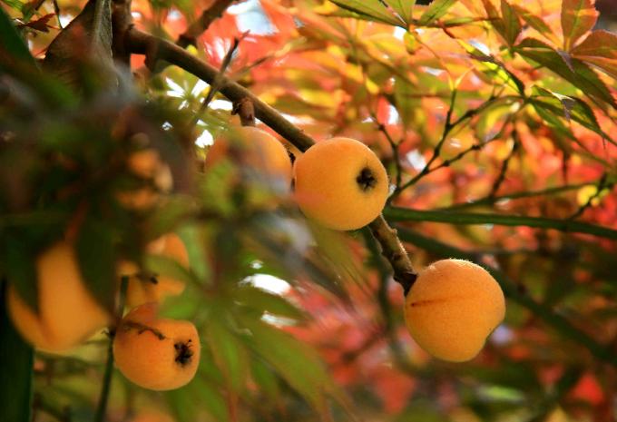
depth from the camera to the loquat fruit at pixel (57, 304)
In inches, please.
Maybe 18.9 in.

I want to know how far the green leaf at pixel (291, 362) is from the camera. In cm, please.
It's 54.1 cm away.

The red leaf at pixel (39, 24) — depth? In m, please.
0.652 m.

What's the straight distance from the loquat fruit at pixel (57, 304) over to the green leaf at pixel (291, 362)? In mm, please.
Roughly 105 mm in a straight line.

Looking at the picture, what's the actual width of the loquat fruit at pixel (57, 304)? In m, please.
0.039 m

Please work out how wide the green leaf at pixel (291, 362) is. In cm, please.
Somewhere near 1.6 cm.

